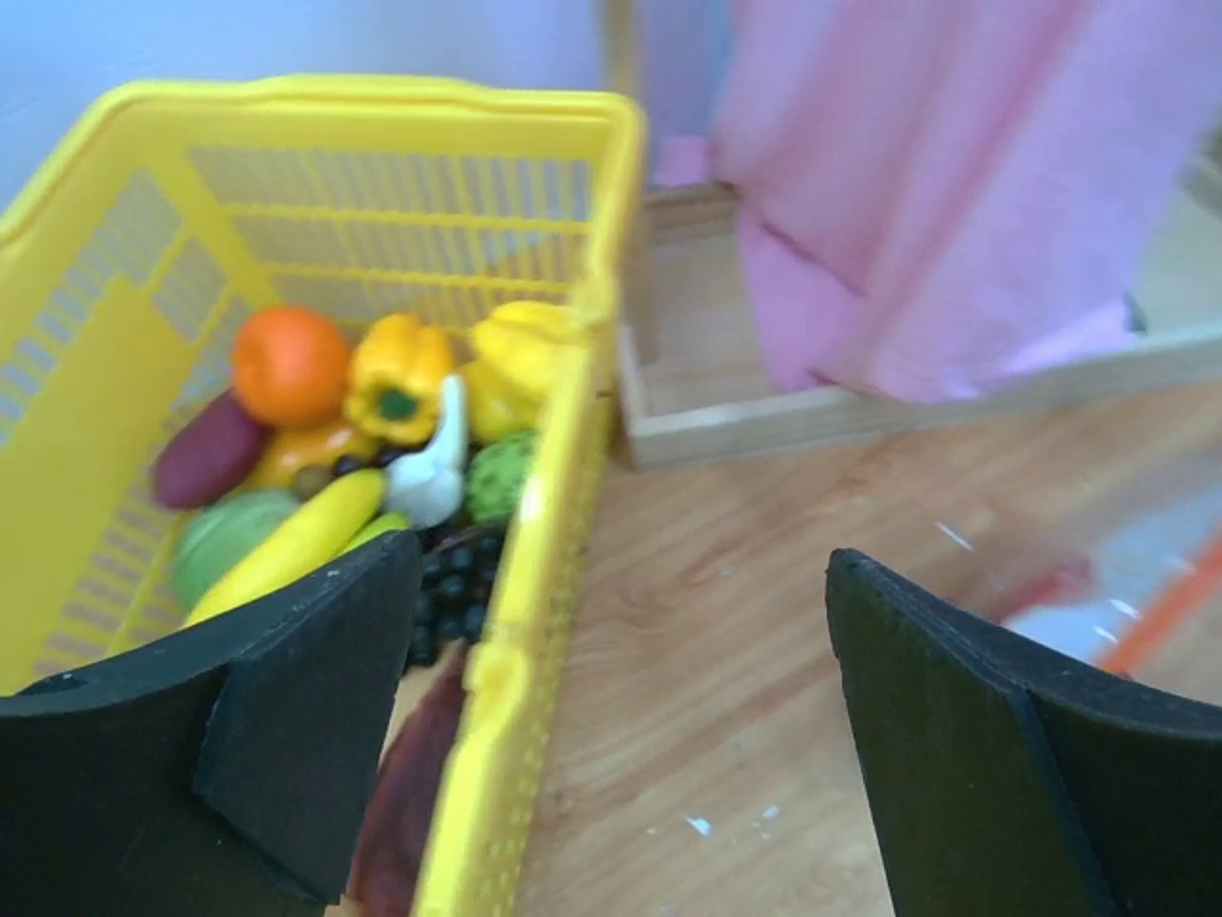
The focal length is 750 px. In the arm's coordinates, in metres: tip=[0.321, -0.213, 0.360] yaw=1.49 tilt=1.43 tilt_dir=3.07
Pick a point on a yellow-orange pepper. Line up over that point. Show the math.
Yellow-orange pepper: pixel (405, 358)
Where the gripper would land: (668, 805)
Gap right in the image ≈ -0.167 m
Gap up in the image ≈ 0.252 m
Image right, in the arm's axes = (cos(yaw), sin(yaw)) = (cos(1.49), sin(1.49)) = (0.081, 0.997)
Image up, in the arm's axes = (-sin(yaw), cos(yaw)) = (-0.997, 0.081)
Move = gap right * image right + gap up * image up = -0.167 * (0.081, 0.997) + 0.252 * (-0.997, 0.081) = (-0.265, -0.146) m
New position = tip + move = (0.321, -0.213) + (-0.265, -0.146) = (0.056, -0.359) m
Distance to move = sqrt((-0.265)^2 + (-0.146)^2) = 0.303 m
Already lined up (within 0.02 m)? 0.303 >= 0.02, so no
